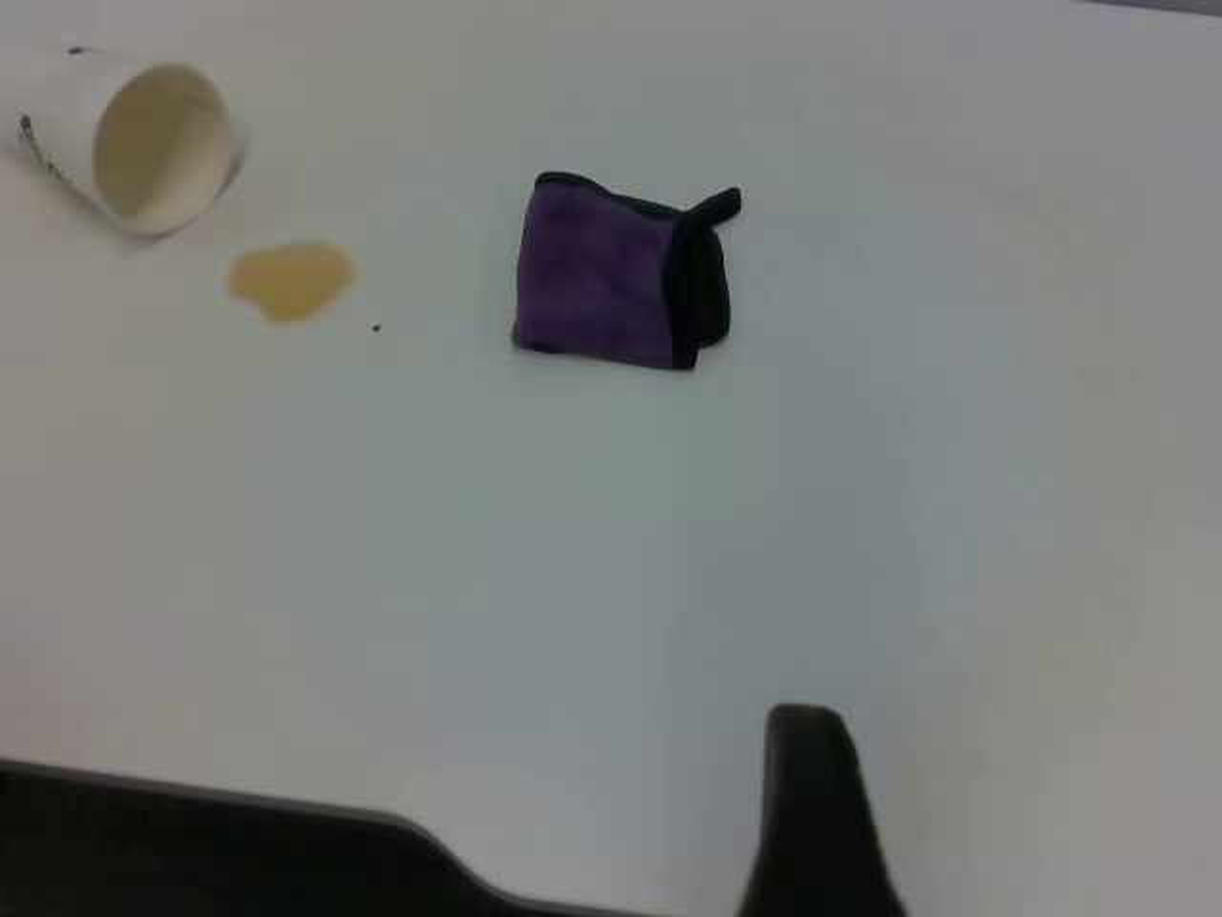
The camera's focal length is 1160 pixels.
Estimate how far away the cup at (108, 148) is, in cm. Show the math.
Real size ~ 7.6 cm
Edge pixels: (99, 207), (124, 56)
Size in the image = sqrt((124 - 99)**2 + (207 - 56)**2) = 153 px
Distance from the camera = focal length * real size / size in the image = 1160 * 7.6 / 153 = 57.6 cm
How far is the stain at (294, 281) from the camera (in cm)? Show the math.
Real size ~ 6.4 cm
Edge pixels: (231, 295), (352, 270)
Size in the image = sqrt((352 - 231)**2 + (295 - 270)**2) = 124 px
Distance from the camera = focal length * real size / size in the image = 1160 * 6.4 / 124 = 59.9 cm
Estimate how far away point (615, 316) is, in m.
0.589
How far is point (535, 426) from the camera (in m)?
0.569
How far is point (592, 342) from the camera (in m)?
0.587
